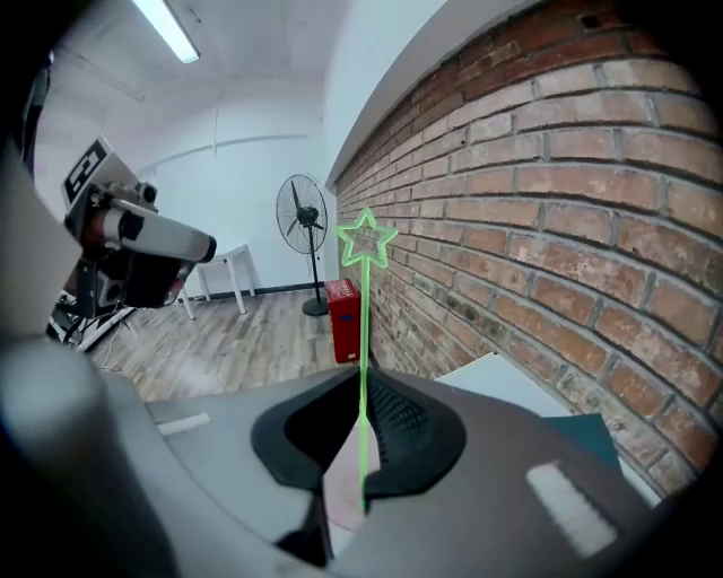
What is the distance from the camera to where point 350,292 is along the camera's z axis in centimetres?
109.3

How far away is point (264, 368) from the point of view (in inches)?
43.40

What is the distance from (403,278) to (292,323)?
4.725ft

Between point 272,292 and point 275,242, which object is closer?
point 275,242

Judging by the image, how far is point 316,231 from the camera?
1676 millimetres

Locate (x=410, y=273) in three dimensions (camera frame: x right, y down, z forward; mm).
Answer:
(168, -45, 604)

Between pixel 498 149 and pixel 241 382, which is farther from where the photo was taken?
pixel 241 382

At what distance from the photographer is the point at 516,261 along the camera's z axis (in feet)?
0.803

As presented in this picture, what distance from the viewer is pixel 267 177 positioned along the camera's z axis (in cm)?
177.3

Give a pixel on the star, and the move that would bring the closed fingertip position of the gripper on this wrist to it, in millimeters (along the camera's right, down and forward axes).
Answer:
[367,242], offset (28, -325, 921)

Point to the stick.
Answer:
(363,338)

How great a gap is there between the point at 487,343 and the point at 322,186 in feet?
7.595

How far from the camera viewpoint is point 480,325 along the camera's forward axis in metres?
0.335

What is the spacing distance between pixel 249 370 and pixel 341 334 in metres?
0.776

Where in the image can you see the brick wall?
(543, 203)

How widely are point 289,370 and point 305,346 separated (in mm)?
291

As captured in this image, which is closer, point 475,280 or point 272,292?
point 475,280

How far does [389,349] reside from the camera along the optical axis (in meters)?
0.882

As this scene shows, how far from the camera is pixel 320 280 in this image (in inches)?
96.32

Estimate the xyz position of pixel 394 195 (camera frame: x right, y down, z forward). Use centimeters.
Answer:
(12.4, -36.9, 64.2)
